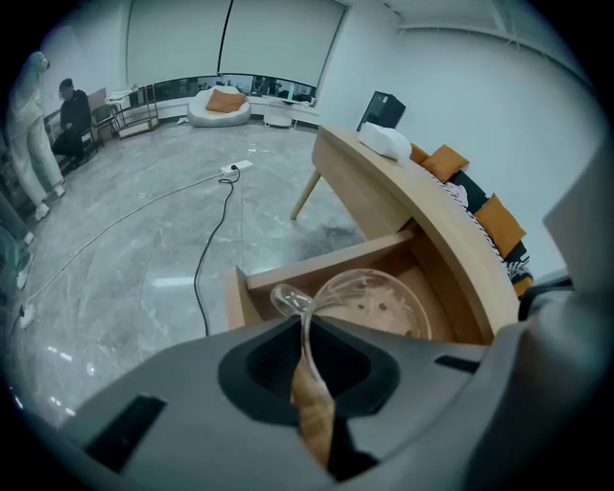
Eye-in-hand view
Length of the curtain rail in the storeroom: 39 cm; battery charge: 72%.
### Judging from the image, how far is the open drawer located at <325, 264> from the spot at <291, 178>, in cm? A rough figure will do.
95

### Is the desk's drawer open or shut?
It's open.

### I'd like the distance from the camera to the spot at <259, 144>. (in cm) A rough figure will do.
126

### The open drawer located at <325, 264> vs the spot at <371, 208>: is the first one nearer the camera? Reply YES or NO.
YES

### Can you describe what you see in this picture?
A gripper is by a wooden desk whose pulled-out drawer has a clear plastic item in it, in a room with a shiny tiled floor, cushioned seating, a power strip and people off to the left.

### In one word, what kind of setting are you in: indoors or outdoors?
Indoors

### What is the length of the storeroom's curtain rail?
39 cm

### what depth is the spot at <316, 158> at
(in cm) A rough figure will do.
44

